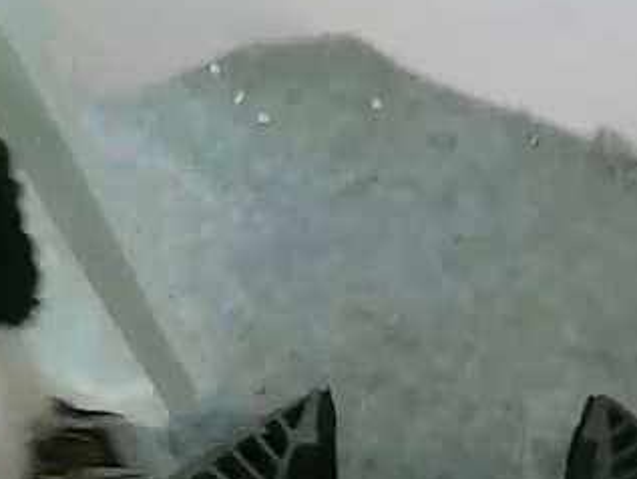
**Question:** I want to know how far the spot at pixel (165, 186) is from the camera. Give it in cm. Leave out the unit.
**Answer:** 46.6

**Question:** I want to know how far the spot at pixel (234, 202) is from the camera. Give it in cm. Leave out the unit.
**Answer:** 44.6

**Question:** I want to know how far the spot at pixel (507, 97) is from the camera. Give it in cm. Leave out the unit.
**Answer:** 54.3

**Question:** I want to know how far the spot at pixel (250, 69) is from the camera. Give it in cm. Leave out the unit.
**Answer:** 58.3

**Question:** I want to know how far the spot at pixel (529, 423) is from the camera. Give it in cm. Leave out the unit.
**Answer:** 30.2

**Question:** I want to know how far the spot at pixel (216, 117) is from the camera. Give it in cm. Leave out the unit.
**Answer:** 52.8

